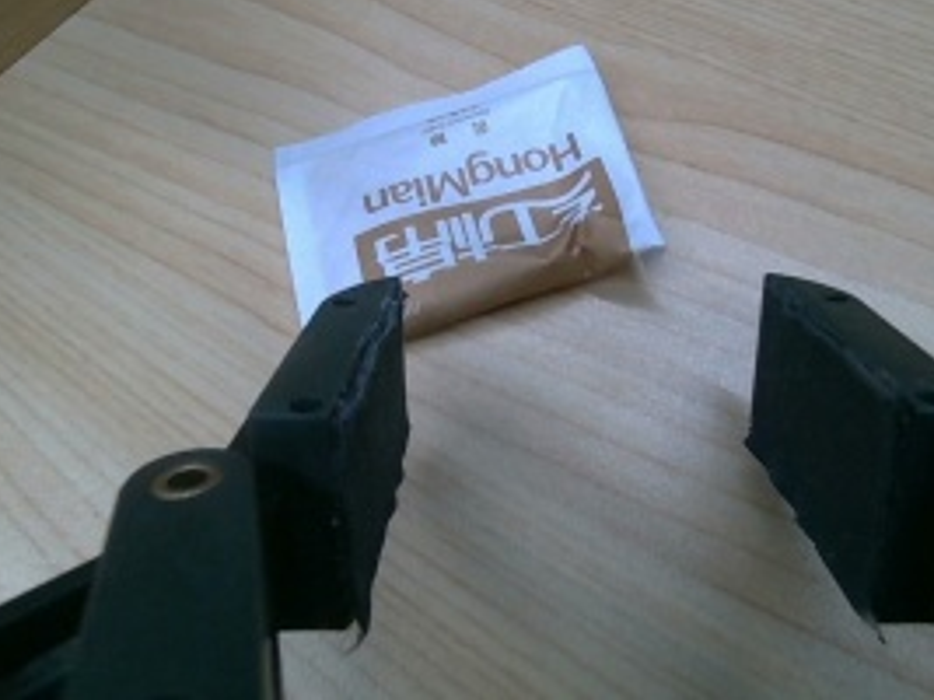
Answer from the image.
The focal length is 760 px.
Input: Could you tell me the width of the sachet at pixel (477, 204)? I need it in cm. Roughly is fine. Just the number.
Output: 6
